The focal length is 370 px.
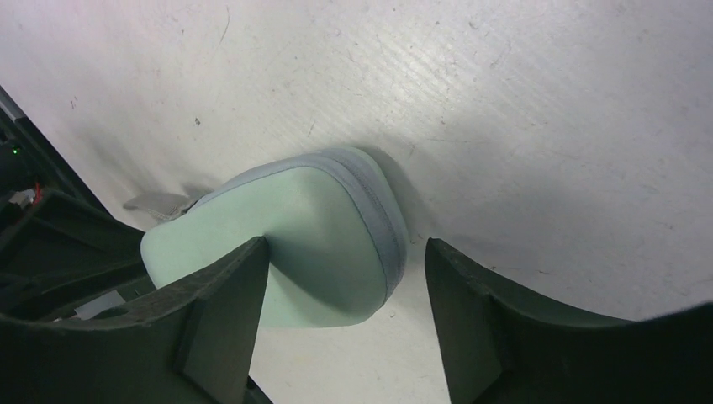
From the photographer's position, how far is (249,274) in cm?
11.9

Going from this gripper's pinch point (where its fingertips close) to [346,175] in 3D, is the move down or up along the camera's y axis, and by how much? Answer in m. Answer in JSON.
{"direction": "up", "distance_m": 0.028}

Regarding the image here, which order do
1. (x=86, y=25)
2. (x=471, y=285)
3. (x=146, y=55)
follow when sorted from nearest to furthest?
1. (x=471, y=285)
2. (x=146, y=55)
3. (x=86, y=25)

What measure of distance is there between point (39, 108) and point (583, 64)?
0.516 m

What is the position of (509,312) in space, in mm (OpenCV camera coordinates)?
(31, 22, 72)

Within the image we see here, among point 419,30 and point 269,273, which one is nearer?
point 419,30

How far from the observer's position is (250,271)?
0.121 m

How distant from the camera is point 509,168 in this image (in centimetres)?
12.8

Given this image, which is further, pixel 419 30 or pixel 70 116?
pixel 70 116

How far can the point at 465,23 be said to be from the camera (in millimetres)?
117

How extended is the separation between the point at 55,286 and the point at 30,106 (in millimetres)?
309

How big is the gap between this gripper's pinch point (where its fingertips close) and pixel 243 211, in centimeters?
4.5

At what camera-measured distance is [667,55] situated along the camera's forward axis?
93 mm

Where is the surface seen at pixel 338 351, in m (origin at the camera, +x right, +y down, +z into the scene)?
(-0.010, 0.099, 0.241)

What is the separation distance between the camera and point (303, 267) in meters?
0.145

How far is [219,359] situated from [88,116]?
0.333 metres

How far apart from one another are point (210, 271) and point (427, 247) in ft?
0.281

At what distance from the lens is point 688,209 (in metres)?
0.103

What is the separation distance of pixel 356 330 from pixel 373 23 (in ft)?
0.547

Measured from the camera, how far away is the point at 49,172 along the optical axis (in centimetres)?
44.9

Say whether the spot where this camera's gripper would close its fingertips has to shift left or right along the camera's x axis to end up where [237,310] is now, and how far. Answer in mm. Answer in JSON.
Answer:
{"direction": "left", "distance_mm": 31}

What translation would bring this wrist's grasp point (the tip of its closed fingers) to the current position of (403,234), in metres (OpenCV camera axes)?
(0.024, -0.004, 0.004)

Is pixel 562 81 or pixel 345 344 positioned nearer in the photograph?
pixel 562 81

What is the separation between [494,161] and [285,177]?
0.249 feet

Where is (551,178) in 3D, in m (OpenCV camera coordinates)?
(0.066, -0.008, 0.121)

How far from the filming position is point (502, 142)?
4.95 inches

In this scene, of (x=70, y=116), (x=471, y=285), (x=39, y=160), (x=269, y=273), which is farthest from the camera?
(x=39, y=160)
